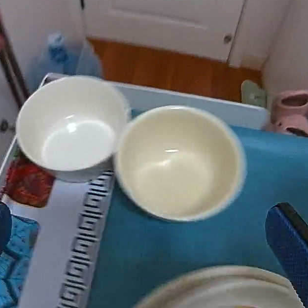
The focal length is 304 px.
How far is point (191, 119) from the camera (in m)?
0.25
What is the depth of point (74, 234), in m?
0.25
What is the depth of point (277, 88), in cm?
101.6
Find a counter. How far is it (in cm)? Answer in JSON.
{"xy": [179, 245], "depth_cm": 24.6}
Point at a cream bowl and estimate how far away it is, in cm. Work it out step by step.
Pixel: (179, 161)
Endpoints: (116, 151), (244, 176)
Apparent size = sqrt((244 - 116)**2 + (176 - 151)**2) = 130 px
True size ~ 10.5 cm
Depth = focal length * true size / apparent size = 304 * 10.5 / 130 = 24.6 cm
